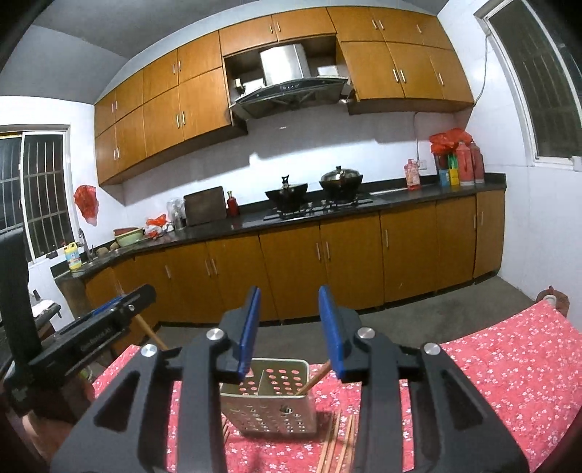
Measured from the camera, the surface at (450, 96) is 1.160 metres away.
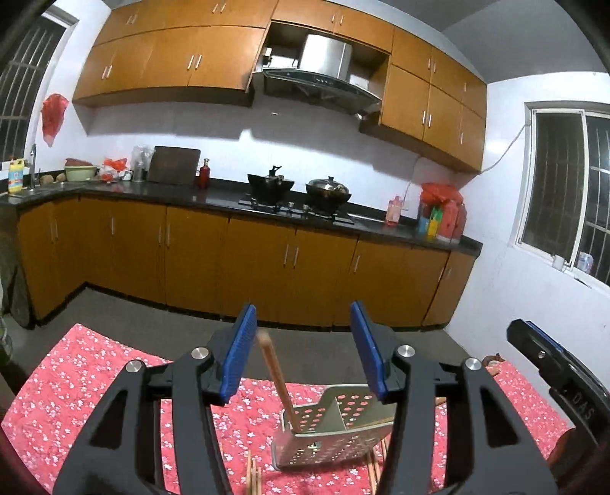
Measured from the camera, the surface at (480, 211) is 1.619 metres away.
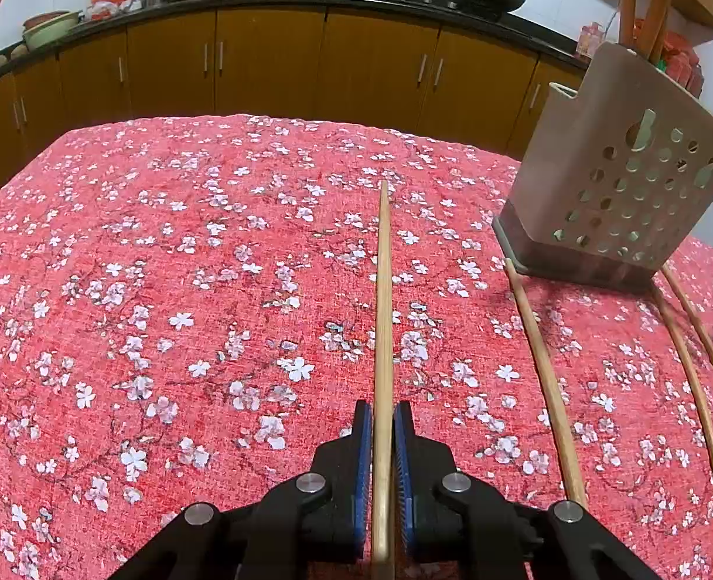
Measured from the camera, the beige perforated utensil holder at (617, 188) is 0.152 metres away.
